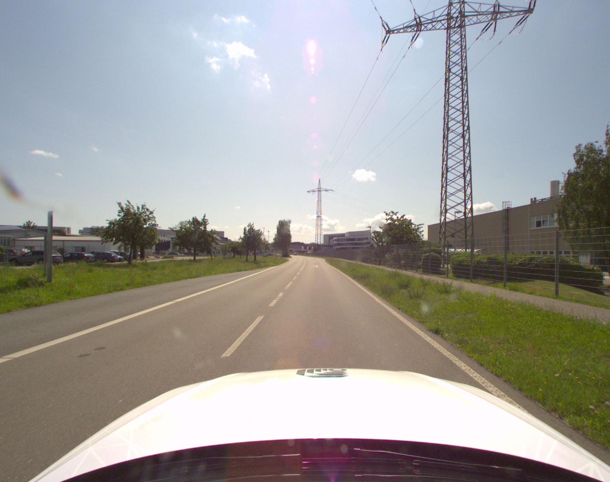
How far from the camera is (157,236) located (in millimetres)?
26757

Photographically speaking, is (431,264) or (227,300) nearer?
(227,300)

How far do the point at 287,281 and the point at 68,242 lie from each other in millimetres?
63896

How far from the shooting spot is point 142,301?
10.5 meters

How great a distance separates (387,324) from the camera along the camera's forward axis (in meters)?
6.39

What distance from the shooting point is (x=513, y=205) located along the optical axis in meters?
53.4

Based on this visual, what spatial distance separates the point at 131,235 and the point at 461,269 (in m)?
25.8

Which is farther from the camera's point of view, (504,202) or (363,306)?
(504,202)

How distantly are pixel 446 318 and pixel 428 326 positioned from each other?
2.84ft

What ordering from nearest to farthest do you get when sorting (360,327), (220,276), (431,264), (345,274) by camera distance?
1. (360,327)
2. (431,264)
3. (345,274)
4. (220,276)

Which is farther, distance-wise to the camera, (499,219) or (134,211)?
(499,219)

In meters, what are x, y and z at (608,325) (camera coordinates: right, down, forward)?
(5.30, 1.46, 5.10)

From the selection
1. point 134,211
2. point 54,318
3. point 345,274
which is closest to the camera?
point 54,318

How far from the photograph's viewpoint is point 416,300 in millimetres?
8773

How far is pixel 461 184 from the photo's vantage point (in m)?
35.4

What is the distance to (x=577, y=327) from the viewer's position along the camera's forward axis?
522 cm

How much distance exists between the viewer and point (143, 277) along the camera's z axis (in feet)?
54.7

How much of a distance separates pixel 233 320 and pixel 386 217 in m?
28.8

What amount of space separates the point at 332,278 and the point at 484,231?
55069 millimetres

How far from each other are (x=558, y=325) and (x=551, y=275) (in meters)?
12.1

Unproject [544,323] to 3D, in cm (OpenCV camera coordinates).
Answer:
(457, 155, 562)

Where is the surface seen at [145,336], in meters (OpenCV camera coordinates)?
(-3.02, 1.79, 5.90)

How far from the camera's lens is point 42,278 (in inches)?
541
